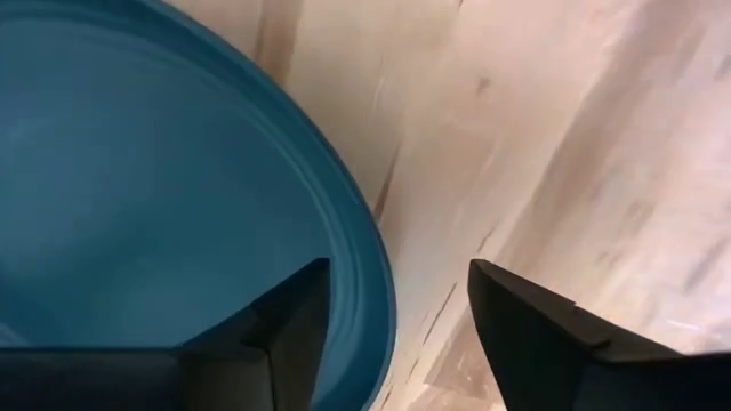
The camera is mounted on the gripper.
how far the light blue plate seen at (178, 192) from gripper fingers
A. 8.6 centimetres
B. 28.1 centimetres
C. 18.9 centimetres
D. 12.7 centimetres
A.
